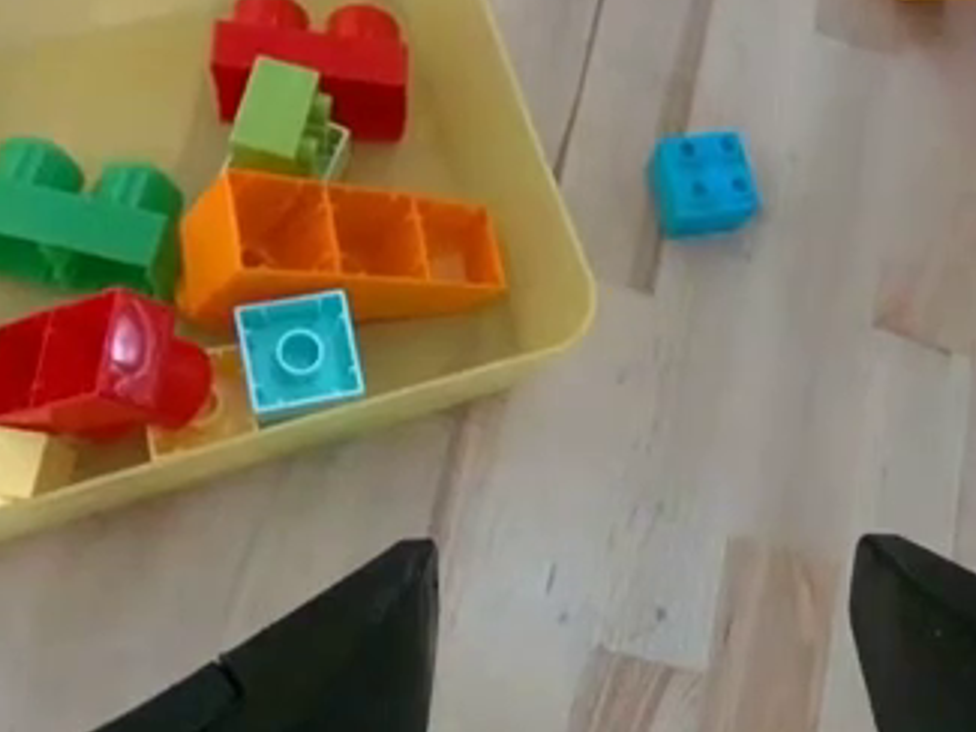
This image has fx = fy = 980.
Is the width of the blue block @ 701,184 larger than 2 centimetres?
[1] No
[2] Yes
2
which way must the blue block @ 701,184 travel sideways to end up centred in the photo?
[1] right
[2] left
2
